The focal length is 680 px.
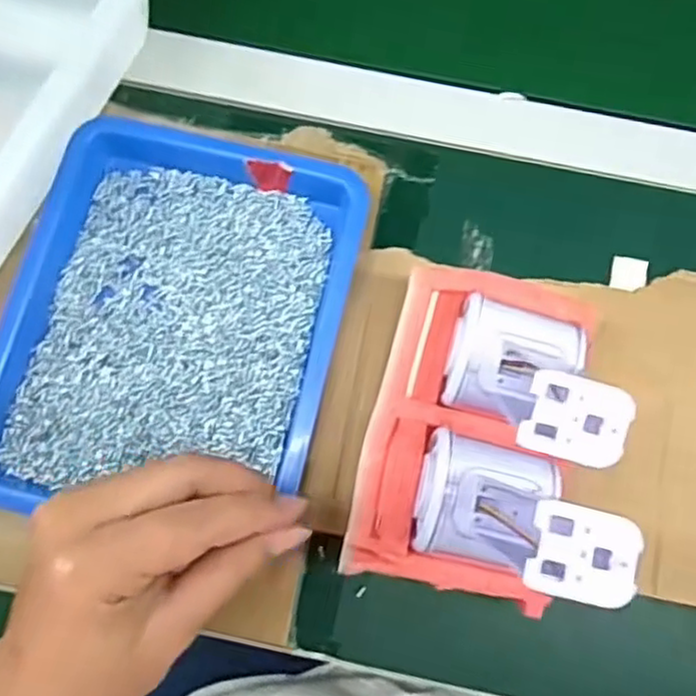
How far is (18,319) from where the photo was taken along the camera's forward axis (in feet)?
1.203

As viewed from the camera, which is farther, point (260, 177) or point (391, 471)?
point (260, 177)

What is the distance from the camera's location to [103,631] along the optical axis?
24.6 centimetres

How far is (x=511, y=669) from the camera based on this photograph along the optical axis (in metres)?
0.369

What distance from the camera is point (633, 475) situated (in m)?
0.368

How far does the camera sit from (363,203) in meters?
0.374

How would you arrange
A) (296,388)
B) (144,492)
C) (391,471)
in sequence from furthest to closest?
(296,388)
(391,471)
(144,492)

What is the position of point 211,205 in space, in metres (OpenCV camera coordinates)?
(-0.080, -0.085, 0.398)

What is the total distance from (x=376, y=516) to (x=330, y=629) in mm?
79

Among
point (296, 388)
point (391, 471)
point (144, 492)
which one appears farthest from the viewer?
point (296, 388)

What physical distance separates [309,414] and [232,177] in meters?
0.151

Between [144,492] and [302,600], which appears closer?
[144,492]

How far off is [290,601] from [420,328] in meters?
0.156

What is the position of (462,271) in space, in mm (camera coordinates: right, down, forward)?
(59, -40, 348)

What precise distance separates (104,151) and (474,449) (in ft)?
0.893

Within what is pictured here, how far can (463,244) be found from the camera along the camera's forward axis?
0.404 metres

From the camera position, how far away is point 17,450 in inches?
14.54

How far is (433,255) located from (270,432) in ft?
0.459

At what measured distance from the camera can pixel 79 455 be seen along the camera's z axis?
362mm

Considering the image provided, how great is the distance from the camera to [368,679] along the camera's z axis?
463 mm

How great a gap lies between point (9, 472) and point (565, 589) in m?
0.291

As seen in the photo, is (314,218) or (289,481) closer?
(289,481)

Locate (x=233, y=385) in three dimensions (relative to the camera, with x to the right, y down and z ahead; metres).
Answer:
(-0.062, 0.019, 0.373)
